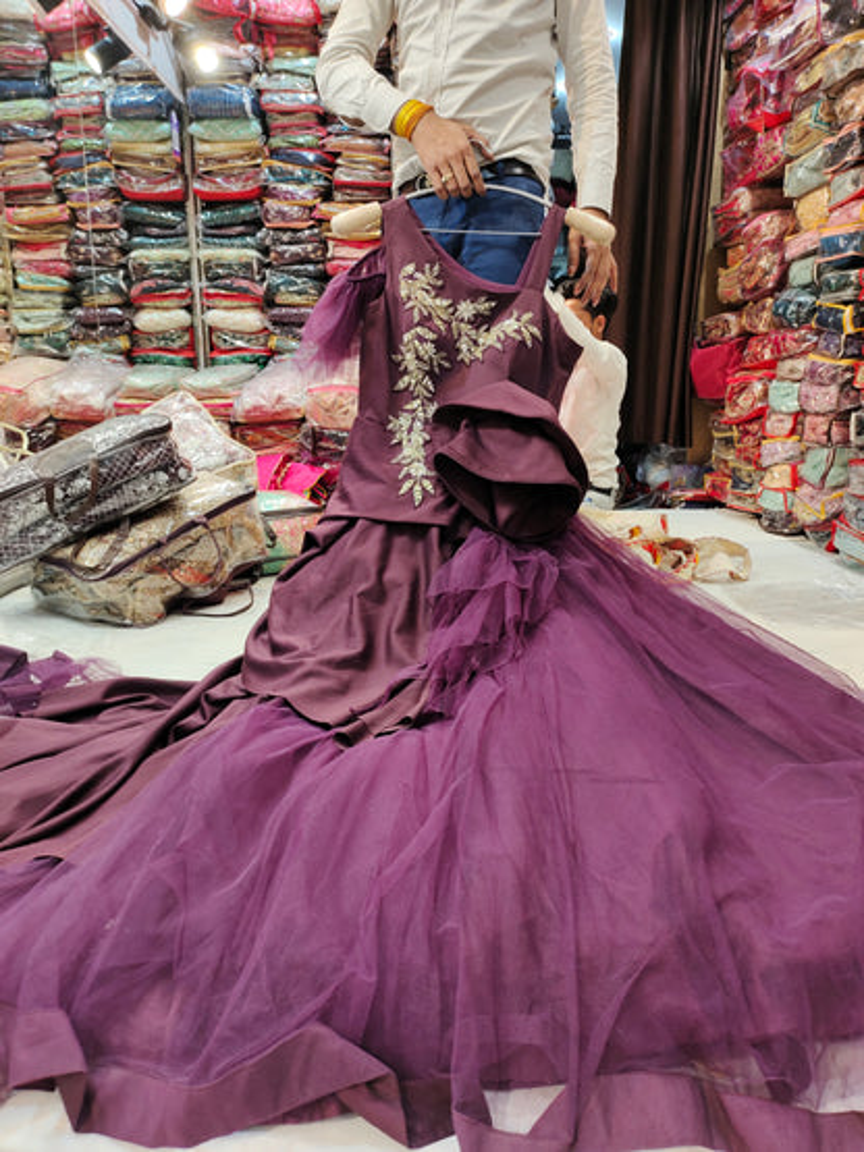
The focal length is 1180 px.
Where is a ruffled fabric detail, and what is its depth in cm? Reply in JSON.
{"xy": [484, 611], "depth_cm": 164.1}
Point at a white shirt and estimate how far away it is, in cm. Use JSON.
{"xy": [592, 399], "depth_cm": 268.8}
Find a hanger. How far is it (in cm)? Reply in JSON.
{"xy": [370, 218], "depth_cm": 190.8}
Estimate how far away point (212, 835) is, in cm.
144.5
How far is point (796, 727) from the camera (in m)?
1.552
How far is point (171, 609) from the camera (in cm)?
260.2
